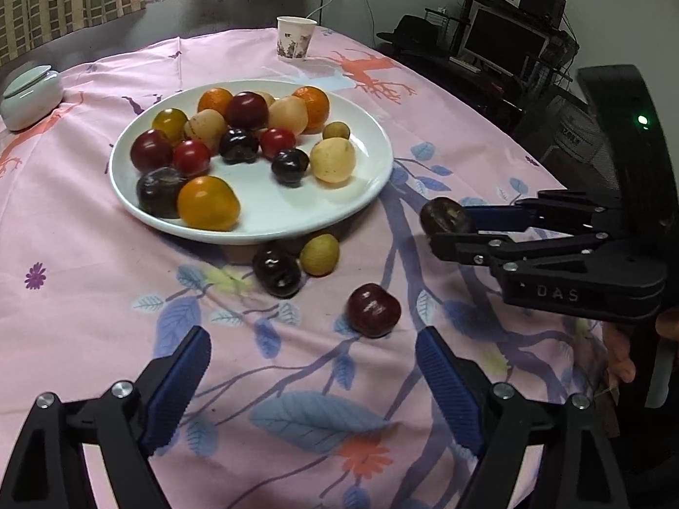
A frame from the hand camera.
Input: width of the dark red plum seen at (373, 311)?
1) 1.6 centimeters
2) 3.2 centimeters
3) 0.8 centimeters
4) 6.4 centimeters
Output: 2
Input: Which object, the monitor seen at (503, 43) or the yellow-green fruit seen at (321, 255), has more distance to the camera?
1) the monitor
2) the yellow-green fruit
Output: 1
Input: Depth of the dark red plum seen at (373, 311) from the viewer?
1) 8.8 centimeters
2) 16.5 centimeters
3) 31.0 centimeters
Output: 2
